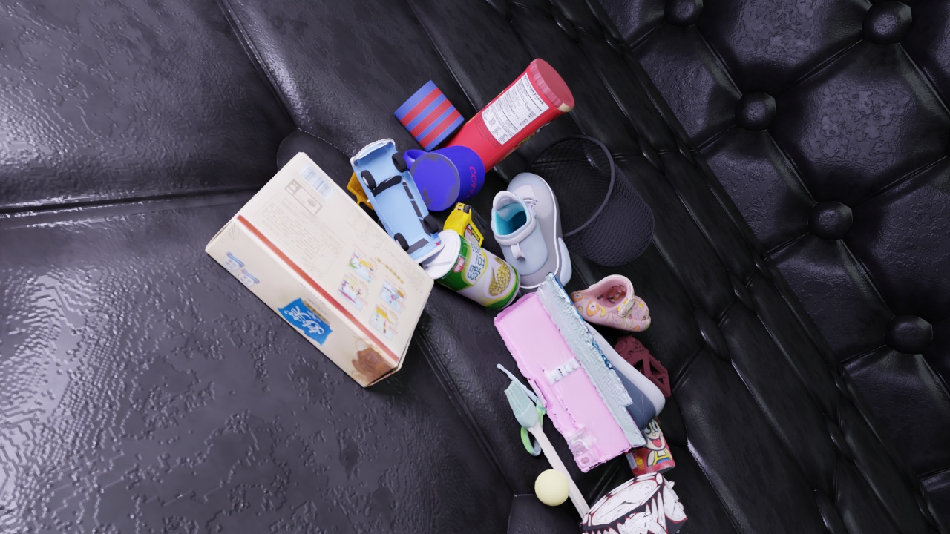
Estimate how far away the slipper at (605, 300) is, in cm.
114.1
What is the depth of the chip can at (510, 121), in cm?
100.7
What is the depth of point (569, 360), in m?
0.812
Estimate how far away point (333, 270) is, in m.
0.667
